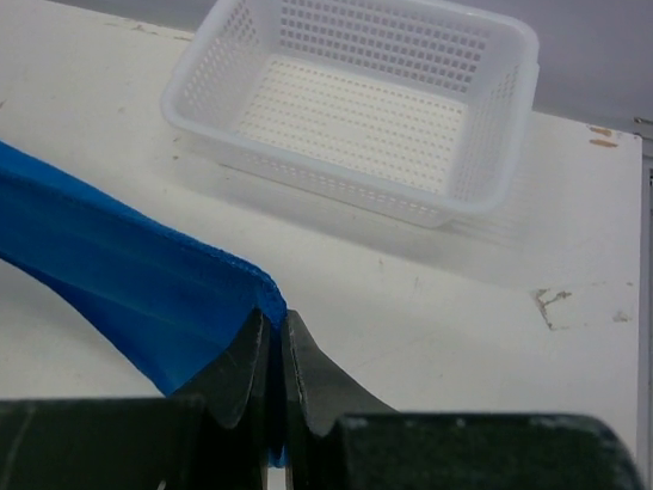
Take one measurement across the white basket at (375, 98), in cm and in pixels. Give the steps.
True span ~ 35.4 cm
Edges: (185, 51), (523, 136)
Apparent span = sqrt((523 - 185)**2 + (136 - 51)**2) = 349 px
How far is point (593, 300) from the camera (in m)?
0.48
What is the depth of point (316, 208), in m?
0.53
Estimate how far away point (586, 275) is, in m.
0.49
